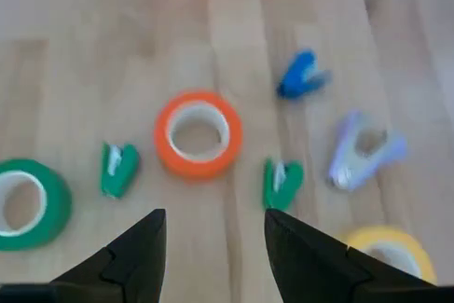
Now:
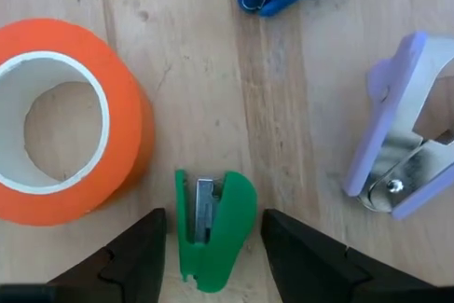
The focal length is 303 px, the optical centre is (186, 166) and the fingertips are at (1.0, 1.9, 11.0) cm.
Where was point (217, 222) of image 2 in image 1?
[284, 184]
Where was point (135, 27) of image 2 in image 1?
[230, 98]
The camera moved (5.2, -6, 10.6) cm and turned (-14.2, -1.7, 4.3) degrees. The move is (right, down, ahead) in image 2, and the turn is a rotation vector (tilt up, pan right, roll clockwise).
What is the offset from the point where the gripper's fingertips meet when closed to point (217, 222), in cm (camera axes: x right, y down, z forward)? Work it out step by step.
Match in image 1: (284, 184)
Lens distortion: small
With the camera's turn undone = (284, 184) rotated by (14.2, 1.7, -4.3) degrees = (294, 100)
Parallax in y = 100 - 222 = -122 px
Pixels from centre = 100 - 166 = -66 px
Depth = (focal length * move down - pixels from centre * move ahead) / parallax = (303 * (-6) - (-66) * 10.6) / (-122) = (-1818 - (-699.6)) / (-122) = -1118.4 / (-122) = 9.2 cm
Right of the camera = (x - centre x) * depth / focal length = (217 - 186) * 9.2 / 303 = 0.9 cm
Down from the camera = (y - centre y) * depth / focal length = (222 - 166) * 9.2 / 303 = 1.7 cm
Offset = (right, down, depth) - fingertips = (0.9, 1.7, 9.2) - (1.0, 1.9, 11.0) = (-0.1, -0.2, -1.8) cm
Between the fingers? yes
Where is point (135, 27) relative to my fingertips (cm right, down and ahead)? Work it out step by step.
Match in image 1: (230, 98)
Lens distortion: small
With the camera's turn undone = (230, 98) rotated by (14.2, 1.7, -4.3) degrees = (235, 8)
Parallax in x = 235 - 135 = 100 px
Pixels from centre = 235 - 186 = 49 px
Depth = (focal length * move right - pixels from centre * move ahead) / parallax = (303 * 5.2 - 49 * 10.6) / 100 = (1575.6 - 519.4) / 100 = 1056.2 / 100 = 10.6 cm
Right of the camera = (x - centre x) * depth / focal length = (135 - 186) * 10.6 / 303 = -1.8 cm
Down from the camera = (y - centre y) * depth / focal length = (27 - 166) * 10.6 / 303 = -4.9 cm
Offset = (right, down, depth) - fingertips = (-1.8, -4.9, 10.6) - (1.0, 1.9, 11.0) = (-2.8, -6.8, -0.4) cm
Between the fingers? no
